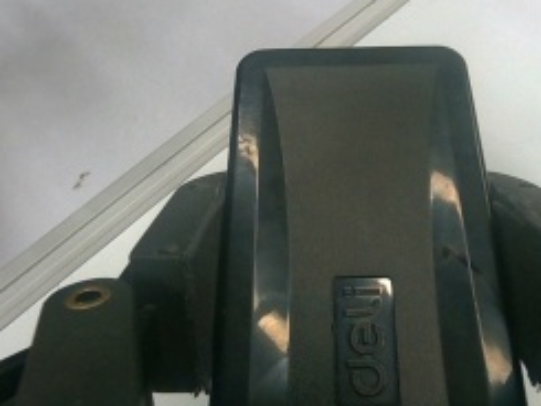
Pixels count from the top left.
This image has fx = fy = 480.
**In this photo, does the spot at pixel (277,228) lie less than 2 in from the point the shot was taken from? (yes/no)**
No.

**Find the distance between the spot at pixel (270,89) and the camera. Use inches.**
3.6 in.

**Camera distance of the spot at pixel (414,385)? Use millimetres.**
66 mm.

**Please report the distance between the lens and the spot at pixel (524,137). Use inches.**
6.2 in.

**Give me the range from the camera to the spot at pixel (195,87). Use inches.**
8.1 in.

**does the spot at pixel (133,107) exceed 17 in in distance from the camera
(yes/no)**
No.

